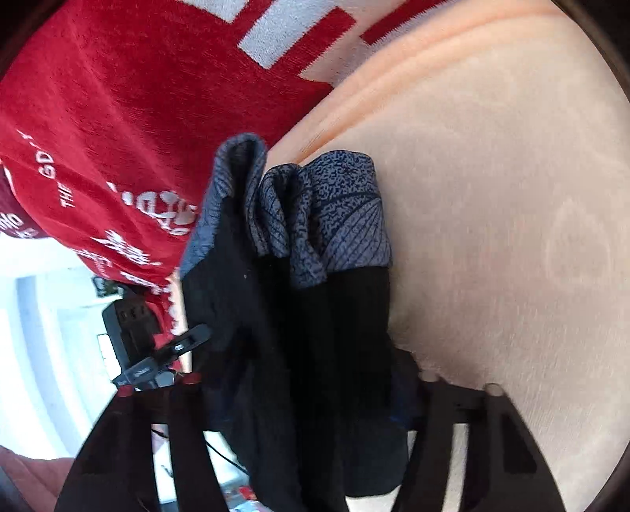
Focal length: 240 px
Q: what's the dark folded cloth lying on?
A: it's on a soft, peach-colored fabric surface.
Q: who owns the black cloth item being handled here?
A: can't tell from the photo
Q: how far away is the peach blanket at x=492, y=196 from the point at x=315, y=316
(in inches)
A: ~3.4 inches
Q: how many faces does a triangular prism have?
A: five faces
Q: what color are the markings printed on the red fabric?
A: white
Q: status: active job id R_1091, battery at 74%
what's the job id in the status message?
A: the job id is R_1091.
